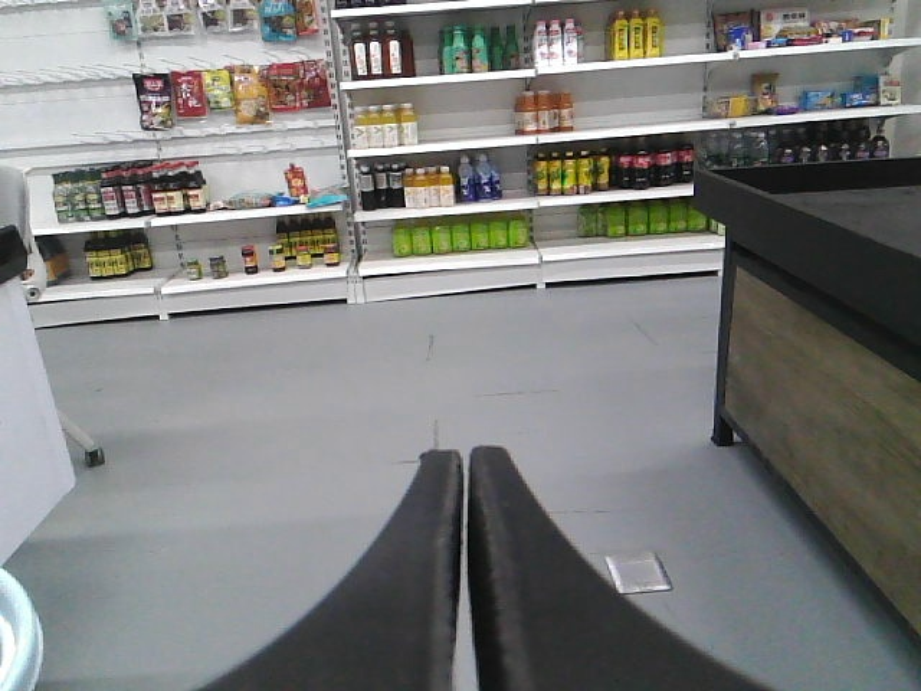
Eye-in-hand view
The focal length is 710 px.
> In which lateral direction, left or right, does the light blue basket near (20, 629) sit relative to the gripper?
Left.
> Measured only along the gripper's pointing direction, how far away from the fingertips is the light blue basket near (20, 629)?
14.9 cm.
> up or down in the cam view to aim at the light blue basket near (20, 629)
Down.
